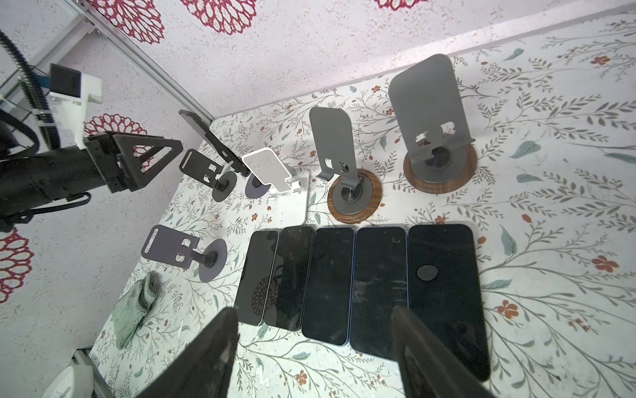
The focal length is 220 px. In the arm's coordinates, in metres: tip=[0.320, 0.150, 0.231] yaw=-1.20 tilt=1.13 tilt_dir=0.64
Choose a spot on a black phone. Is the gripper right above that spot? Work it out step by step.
Black phone: pixel (250, 300)
Spot straight below the gripper: (409, 340)
Gap right in the image ≈ -0.242 m
Gap up in the image ≈ 0.060 m
Image right, in the arm's axes = (cos(yaw), sin(yaw)) = (cos(-1.20), sin(-1.20)) = (0.362, -0.932)
Image up, in the arm's axes = (-sin(yaw), cos(yaw)) = (0.932, 0.362)
Move = gap right × image right + gap up × image up = -0.242 × (0.362, -0.932) + 0.060 × (0.932, 0.362) = (-0.032, 0.247) m
Goal = tip + move = (0.320, 0.150) + (-0.032, 0.247) = (0.288, 0.397) m
Length of the move = √((-0.032)² + 0.247²) = 0.249 m
Lined up (within 0.02 m)? 0.249 ≥ 0.02, so no
